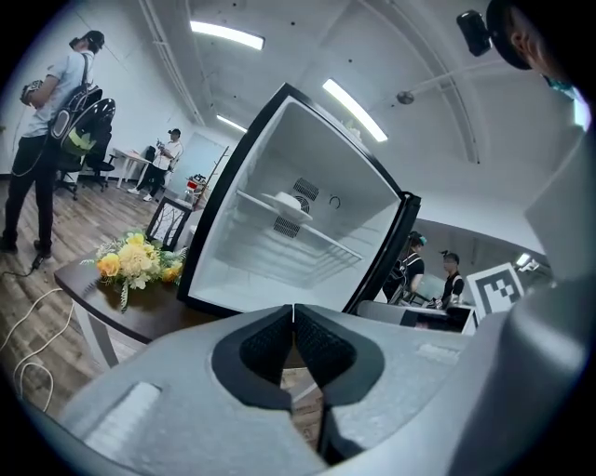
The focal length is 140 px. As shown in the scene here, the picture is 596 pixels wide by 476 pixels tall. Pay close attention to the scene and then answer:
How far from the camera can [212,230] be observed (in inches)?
8.28

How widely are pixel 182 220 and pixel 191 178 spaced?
13.229 ft

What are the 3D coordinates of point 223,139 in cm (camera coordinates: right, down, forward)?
(-207.9, -281.1, 331.7)

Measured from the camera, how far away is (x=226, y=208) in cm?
23.1

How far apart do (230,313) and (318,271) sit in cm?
33.8

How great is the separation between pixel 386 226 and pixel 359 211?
121 millimetres

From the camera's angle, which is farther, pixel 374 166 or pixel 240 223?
pixel 240 223

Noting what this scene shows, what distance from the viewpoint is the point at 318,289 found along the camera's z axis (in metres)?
0.47

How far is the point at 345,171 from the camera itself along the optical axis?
1.118 feet

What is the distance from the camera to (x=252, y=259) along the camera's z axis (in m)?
0.46

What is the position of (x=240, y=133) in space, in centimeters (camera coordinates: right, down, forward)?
(-159.4, -304.5, 341.8)

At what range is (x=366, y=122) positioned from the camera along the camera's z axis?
153.3 cm

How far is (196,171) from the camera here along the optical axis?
10.717 ft

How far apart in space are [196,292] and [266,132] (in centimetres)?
31.6

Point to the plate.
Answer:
(287, 202)

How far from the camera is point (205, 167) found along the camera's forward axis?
3325 millimetres

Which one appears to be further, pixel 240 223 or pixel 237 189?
pixel 240 223

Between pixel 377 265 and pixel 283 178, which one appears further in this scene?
pixel 283 178
